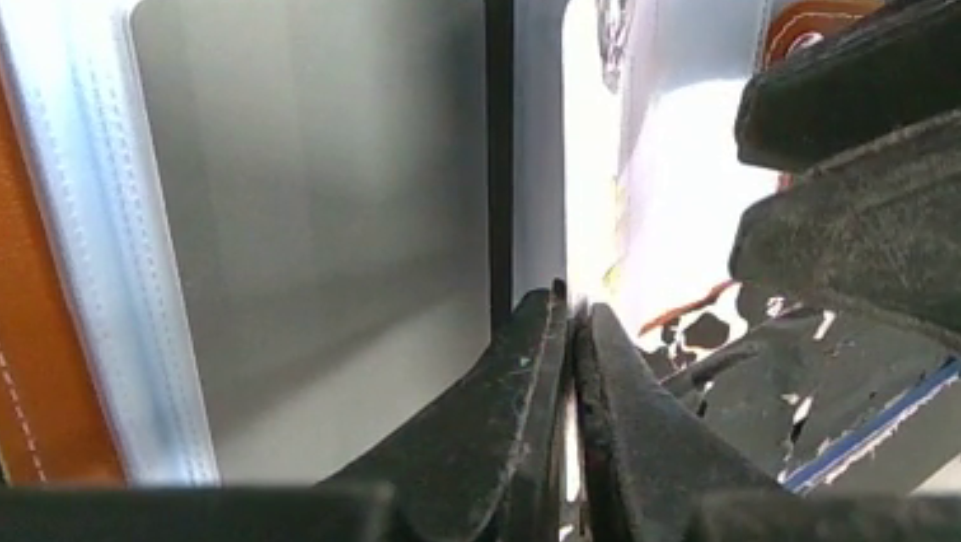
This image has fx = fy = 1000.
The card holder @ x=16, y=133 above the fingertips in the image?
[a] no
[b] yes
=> [b]
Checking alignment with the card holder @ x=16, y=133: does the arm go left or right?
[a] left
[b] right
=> [a]
